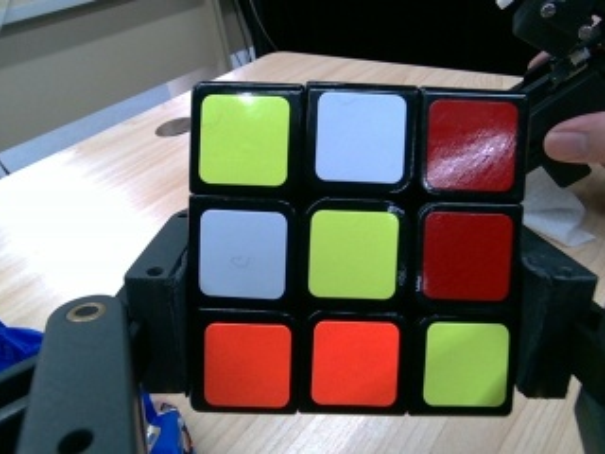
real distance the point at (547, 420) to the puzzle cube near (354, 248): 14.5 centimetres
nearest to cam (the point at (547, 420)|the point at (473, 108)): the point at (473, 108)
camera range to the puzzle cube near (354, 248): 7.5 centimetres
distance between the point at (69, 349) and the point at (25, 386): 1.3 centimetres
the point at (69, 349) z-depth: 6.1 centimetres
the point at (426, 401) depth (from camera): 7.7 centimetres
